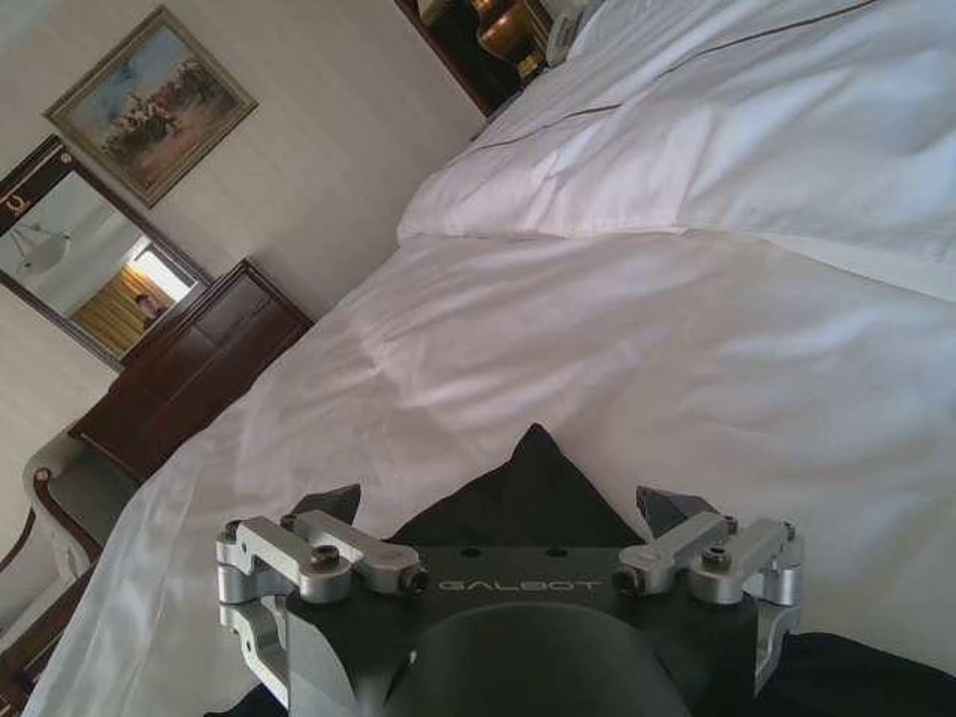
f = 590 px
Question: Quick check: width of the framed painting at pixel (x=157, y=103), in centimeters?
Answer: I'd say 80.3 cm.

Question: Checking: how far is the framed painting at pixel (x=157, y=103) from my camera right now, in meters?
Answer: Somewhere near 3.006 m.

